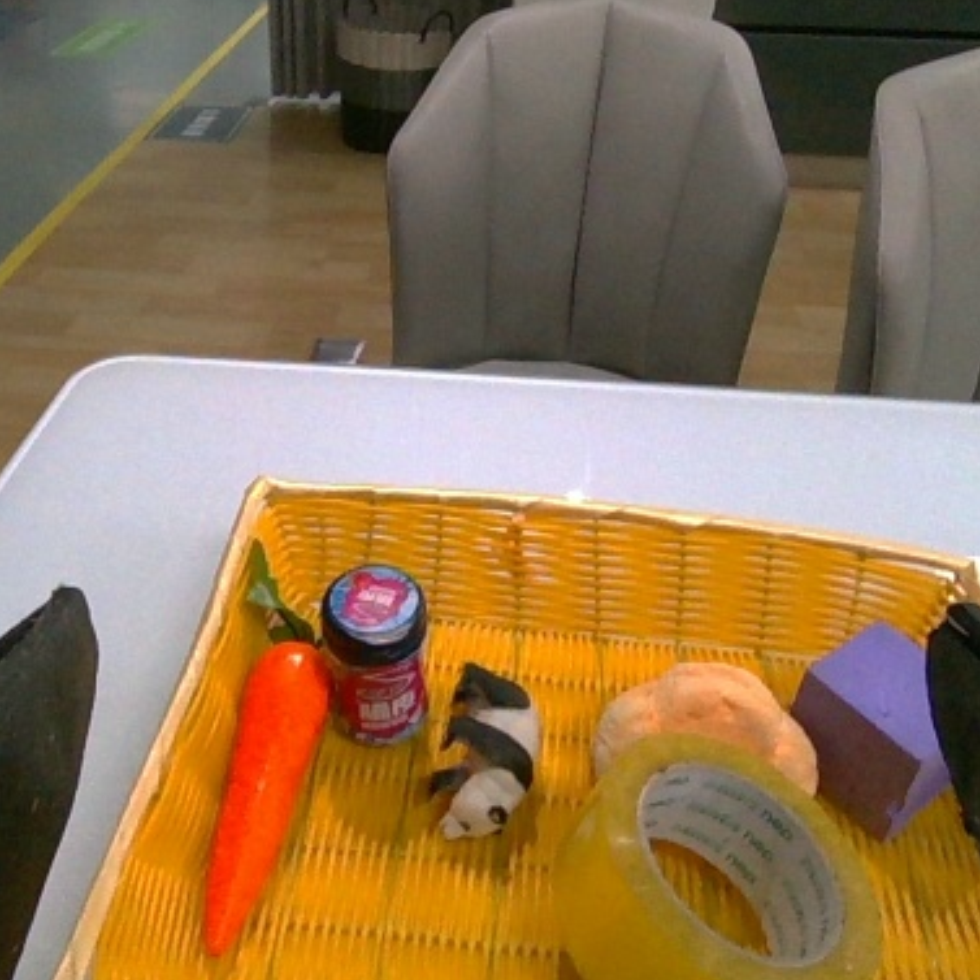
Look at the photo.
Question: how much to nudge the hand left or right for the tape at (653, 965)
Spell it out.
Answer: Seventy-five millimetres right.

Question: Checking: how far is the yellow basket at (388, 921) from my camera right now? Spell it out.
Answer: Four hundred seventeen millimetres.

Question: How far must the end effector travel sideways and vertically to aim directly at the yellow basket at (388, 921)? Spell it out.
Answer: Fifteen millimetres left, three hundred seventeen millimetres down.

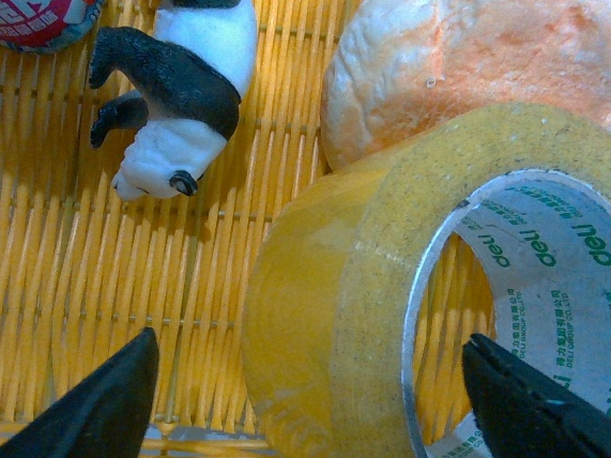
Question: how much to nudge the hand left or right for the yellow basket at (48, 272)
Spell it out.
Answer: Eighty-six millimetres left.

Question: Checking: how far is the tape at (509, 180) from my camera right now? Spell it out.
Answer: Eighty-eight millimetres.

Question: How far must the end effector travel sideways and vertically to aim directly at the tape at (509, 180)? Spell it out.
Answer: Forty-two millimetres right, thirty-nine millimetres up.

